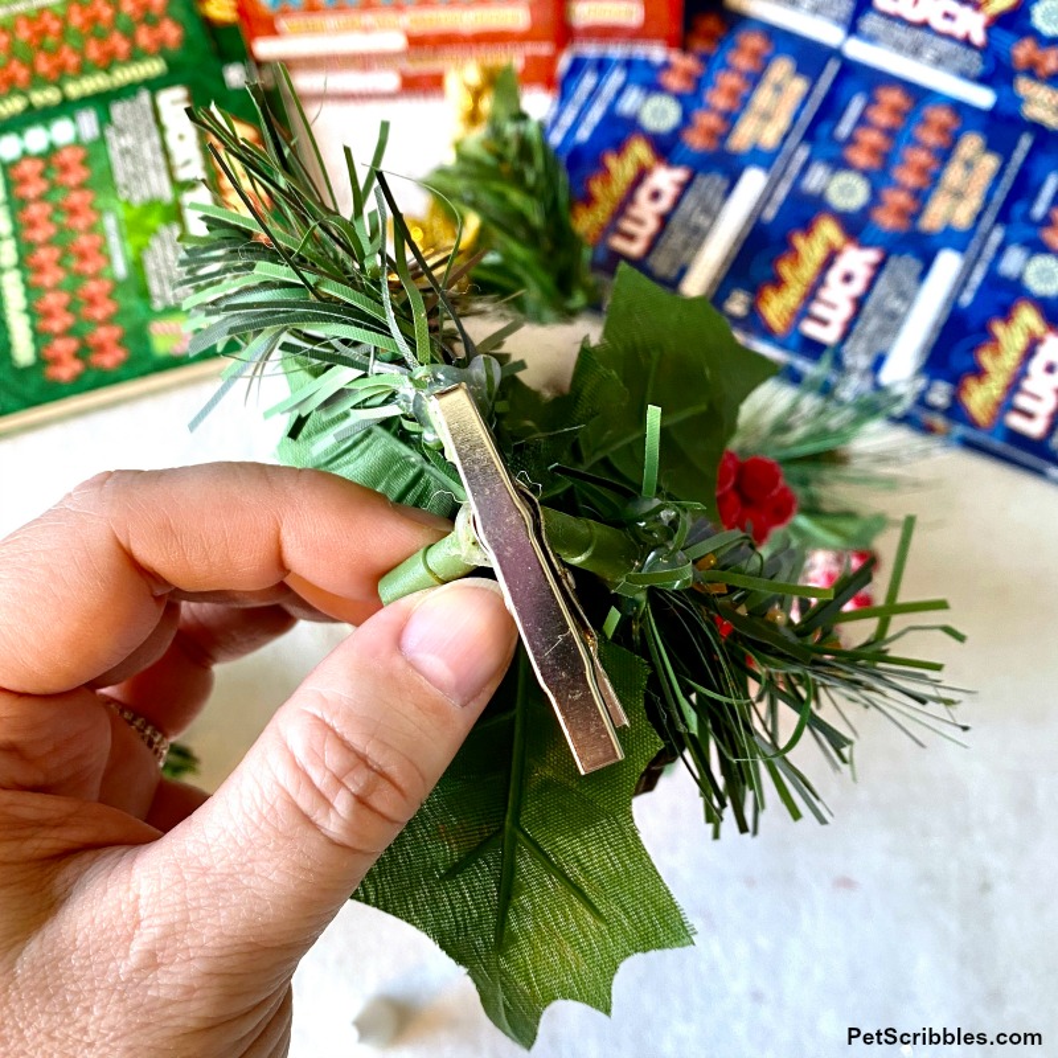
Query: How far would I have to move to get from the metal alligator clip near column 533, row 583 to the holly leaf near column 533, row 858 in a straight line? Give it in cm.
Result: Around 4.7 cm.
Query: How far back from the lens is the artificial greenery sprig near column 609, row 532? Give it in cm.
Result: It's roughly 18.5 cm from the lens.
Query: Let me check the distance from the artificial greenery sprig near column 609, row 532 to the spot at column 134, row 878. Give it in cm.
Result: It comes to 8.0 cm.
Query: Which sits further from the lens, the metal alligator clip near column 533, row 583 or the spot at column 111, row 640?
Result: The spot at column 111, row 640, I'd say.
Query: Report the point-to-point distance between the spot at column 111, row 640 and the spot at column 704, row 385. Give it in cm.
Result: ~9.7 cm
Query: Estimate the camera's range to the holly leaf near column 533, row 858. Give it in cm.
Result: Approximately 19.9 cm.
